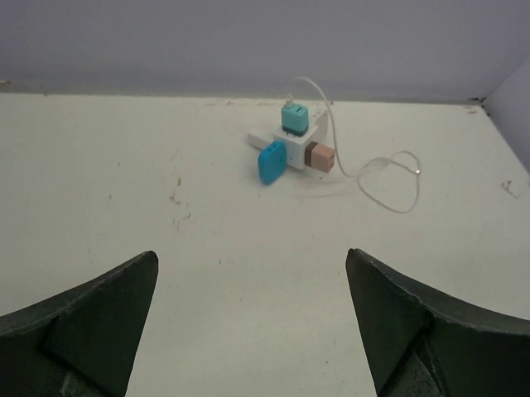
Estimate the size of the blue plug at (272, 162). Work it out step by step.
True size ≈ 7.4 cm
Edges: (272, 142), (272, 183)
Size in pixels = 183 - 142 = 41 px
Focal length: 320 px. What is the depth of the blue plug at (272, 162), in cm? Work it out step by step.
Depth = focal length × true size / size in pixels = 320 × 7.4 / 41 = 57.8 cm
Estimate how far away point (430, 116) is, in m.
0.78
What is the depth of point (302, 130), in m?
0.53
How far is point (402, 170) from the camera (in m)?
0.66
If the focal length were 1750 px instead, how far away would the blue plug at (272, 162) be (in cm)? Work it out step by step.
Depth = focal length × true size / size in pixels = 1750 × 7.4 / 41 = 315.9 cm
